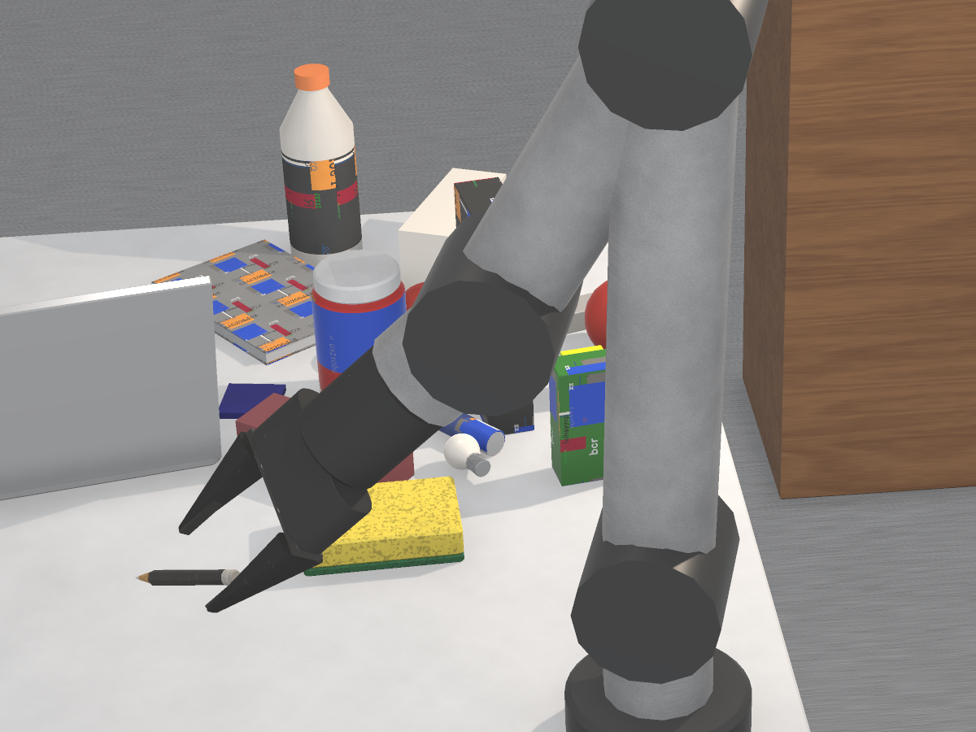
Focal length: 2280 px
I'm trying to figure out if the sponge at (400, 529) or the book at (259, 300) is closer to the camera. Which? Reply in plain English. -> The sponge is the nearer one.
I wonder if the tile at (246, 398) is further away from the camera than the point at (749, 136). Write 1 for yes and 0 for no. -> 0
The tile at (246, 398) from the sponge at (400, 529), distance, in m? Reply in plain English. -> About 0.27 meters apart.
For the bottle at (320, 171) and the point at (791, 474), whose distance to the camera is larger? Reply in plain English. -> the point at (791, 474)
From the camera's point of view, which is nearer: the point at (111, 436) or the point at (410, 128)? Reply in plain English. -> Looks like the point at (111, 436).
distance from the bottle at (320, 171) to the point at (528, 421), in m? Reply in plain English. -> That's roughly 0.35 meters.
